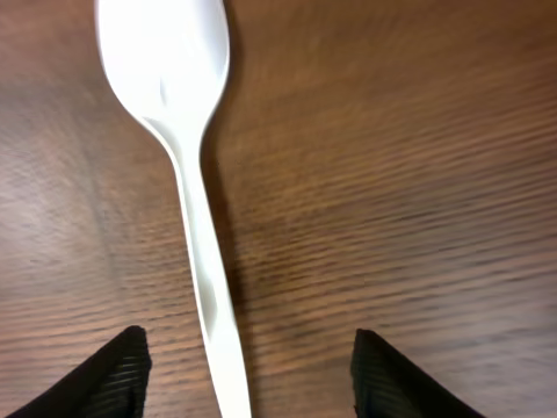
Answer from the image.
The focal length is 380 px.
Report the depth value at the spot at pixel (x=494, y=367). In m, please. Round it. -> 0.13
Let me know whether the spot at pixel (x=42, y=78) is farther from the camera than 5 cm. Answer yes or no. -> yes
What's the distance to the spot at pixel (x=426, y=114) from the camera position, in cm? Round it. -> 11
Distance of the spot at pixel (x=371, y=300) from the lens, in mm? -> 123
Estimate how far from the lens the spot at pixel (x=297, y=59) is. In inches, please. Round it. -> 4
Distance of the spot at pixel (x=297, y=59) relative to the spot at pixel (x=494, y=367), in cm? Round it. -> 12
